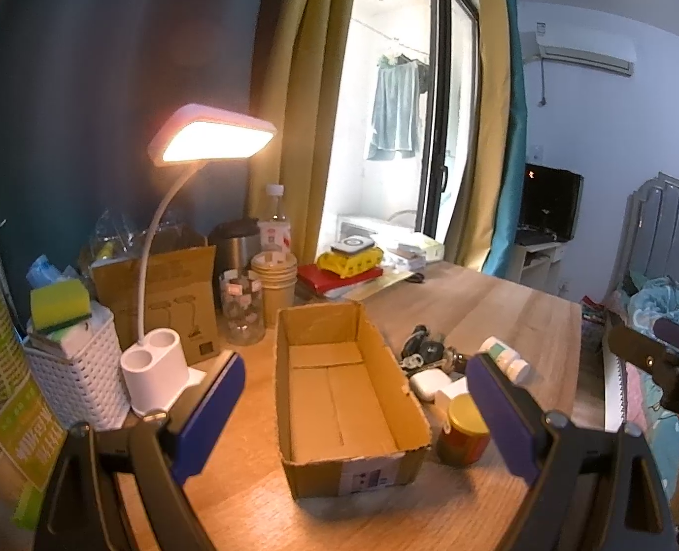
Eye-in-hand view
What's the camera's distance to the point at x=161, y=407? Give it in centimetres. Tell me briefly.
Maybe 27.9cm.

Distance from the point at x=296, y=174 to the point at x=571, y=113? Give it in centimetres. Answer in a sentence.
I'd say 219.0cm.

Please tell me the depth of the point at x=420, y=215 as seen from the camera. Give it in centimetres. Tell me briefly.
Close to 132.4cm.

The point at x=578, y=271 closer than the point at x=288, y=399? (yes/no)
no

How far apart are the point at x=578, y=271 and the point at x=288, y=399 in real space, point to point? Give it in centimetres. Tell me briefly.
Around 229.7cm.

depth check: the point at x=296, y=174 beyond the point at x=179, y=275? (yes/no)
yes

